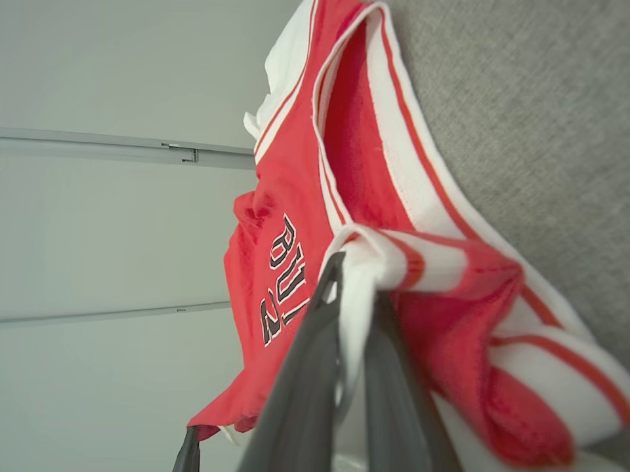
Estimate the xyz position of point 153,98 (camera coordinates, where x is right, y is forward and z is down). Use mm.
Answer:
(-311, 636, -266)

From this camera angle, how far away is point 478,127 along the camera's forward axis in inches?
3.22

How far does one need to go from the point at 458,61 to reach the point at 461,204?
1.56 inches

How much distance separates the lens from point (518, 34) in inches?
2.76

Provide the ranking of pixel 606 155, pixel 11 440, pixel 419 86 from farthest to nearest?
pixel 11 440 > pixel 419 86 > pixel 606 155

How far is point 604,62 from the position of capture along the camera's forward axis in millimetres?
56

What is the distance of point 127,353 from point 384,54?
4.664 feet

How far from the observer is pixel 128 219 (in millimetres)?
894

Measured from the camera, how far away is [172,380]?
126.0 cm

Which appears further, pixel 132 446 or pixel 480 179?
pixel 132 446

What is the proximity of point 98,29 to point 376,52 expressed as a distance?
59.4cm

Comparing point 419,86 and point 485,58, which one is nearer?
point 485,58

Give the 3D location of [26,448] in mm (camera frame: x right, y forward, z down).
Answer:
(-901, 1013, 665)

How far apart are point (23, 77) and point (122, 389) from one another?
1.049m

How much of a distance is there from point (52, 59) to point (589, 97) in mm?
728

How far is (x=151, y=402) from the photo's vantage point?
3.941ft

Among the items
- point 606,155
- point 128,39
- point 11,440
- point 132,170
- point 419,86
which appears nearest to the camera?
point 606,155

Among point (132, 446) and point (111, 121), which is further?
point (132, 446)

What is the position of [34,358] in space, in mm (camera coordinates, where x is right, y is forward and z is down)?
(-942, 1112, 414)

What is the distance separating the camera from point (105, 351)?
1.208m

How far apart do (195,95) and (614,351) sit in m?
0.729

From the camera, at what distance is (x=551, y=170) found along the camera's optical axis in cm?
6.7

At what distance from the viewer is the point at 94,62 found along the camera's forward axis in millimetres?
556
